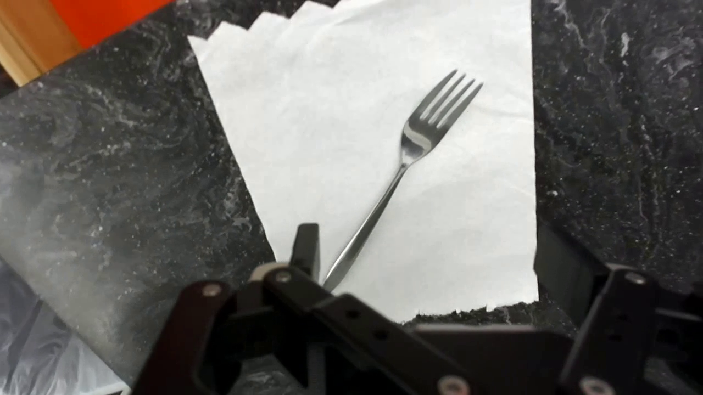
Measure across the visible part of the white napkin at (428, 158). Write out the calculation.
Actual span ≈ 19.8 cm
Edge pixels: (239, 164), (533, 156)
Span in the image = √((533 − 239)² + (164 − 156)²) = 294 px
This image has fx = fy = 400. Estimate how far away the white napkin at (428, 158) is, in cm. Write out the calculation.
Distance = focal length × actual span / span in the image = 400 × 19.8 / 294 = 26.9 cm
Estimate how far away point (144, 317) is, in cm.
34.7
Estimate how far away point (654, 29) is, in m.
0.229
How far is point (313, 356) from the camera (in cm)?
9.6
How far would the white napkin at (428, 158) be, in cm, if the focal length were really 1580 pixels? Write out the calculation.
Distance = focal length × actual span / span in the image = 1580 × 19.8 / 294 = 106.4 cm
